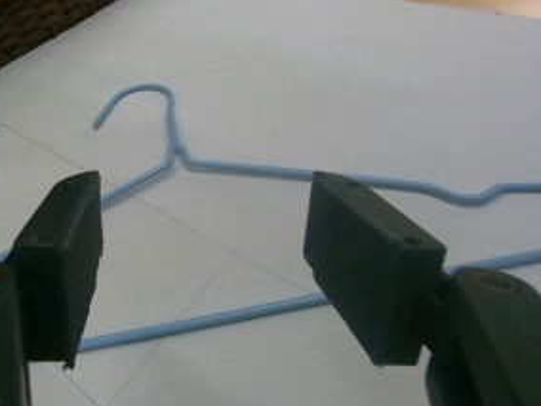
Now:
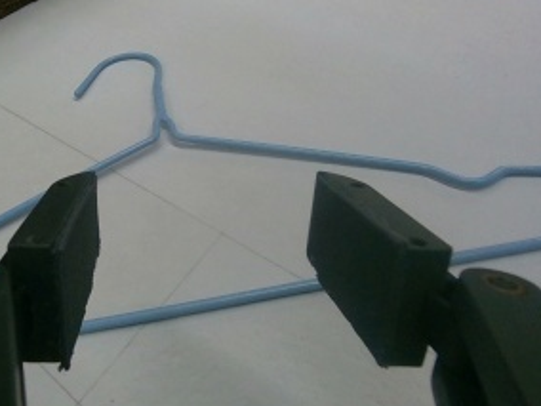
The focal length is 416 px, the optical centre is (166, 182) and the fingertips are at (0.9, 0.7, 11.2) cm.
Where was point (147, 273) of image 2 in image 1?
[165, 289]
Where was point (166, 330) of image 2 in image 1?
[183, 343]
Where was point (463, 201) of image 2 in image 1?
[464, 217]
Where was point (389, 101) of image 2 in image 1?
[391, 124]
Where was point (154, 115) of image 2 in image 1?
[168, 142]
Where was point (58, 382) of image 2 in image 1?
[83, 391]
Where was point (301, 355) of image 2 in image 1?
[311, 365]
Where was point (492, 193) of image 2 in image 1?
[491, 209]
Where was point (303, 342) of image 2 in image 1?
[313, 352]
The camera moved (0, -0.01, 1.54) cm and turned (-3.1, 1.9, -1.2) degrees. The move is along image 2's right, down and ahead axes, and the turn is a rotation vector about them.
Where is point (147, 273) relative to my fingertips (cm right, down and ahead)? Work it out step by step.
Same point in image 1: (165, 289)
Lens distortion: small
Without the rotation = (165, 289) rotated by (3.1, -1.9, 1.2) degrees = (149, 265)
Shift in y = 265 - 273 = -8 px, too small to triangulate
Depth by eye ~ 18.5 cm
Right of the camera = (x - centre x) * depth / focal length = (147 - 166) * 18.5 / 416 = -0.8 cm
Down from the camera = (y - centre y) * depth / focal length = (273 - 182) * 18.5 / 416 = 4.0 cm
Offset = (right, down, depth) - fingertips = (-0.8, 4.0, 18.5) - (0.9, 0.7, 11.2) = (-1.7, 3.3, 7.3) cm
Between the fingers? no
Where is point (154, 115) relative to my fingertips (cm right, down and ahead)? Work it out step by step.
Same point in image 1: (168, 142)
Lens distortion: small
Without the rotation = (168, 142) rotated by (3.1, -1.9, 1.2) degrees = (155, 119)
Shift in y = 119 - 115 = 4 px, too small to triangulate
Depth by eye ~ 25.5 cm
Right of the camera = (x - centre x) * depth / focal length = (154 - 166) * 25.5 / 416 = -0.7 cm
Down from the camera = (y - centre y) * depth / focal length = (115 - 182) * 25.5 / 416 = -4.1 cm
Offset = (right, down, depth) - fingertips = (-0.7, -4.1, 25.5) - (0.9, 0.7, 11.2) = (-1.6, -4.8, 14.3) cm
Between the fingers? no
